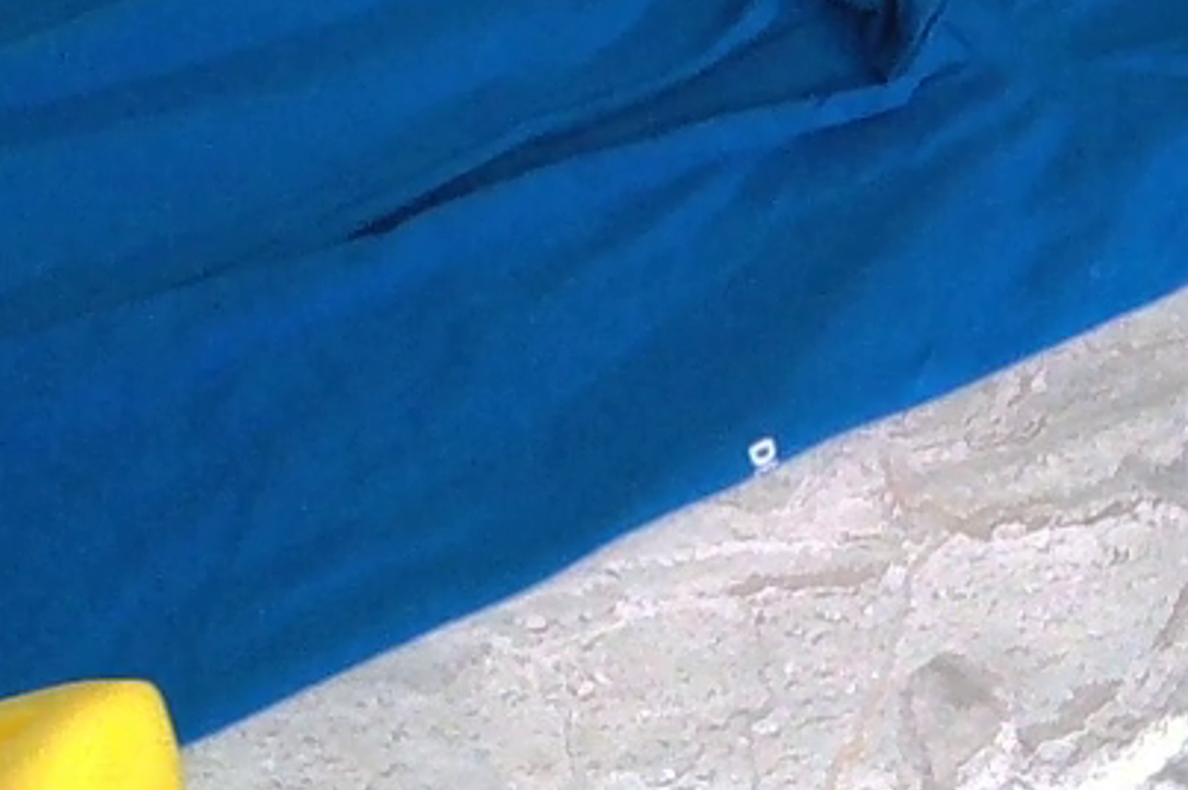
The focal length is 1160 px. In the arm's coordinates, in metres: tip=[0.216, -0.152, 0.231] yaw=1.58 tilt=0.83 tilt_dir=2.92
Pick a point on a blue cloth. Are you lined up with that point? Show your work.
Blue cloth: at (278, 269)
Spot straight below the gripper: (549, 742)
Error right in the picture: about -0.078 m
Error up in the picture: about 0.118 m
Picture right, in the arm's axes = (cos(yaw), sin(yaw)) = (cos(1.58), sin(1.58)) = (-0.009, 1.000)
Picture up, in the arm's axes = (-sin(yaw), cos(yaw)) = (-1.000, -0.009)
Move = error right * picture right + error up * picture up = -0.078 * (-0.009, 1.000) + 0.118 * (-1.000, -0.009) = (-0.117, -0.079) m
Target = tip + move = (0.216, -0.152) + (-0.117, -0.079) = (0.099, -0.231) m
Length of the move = sqrt((-0.117)^2 + (-0.079)^2) = 0.141 m
Lined up (within 0.02 m)? 0.141 >= 0.02, so no
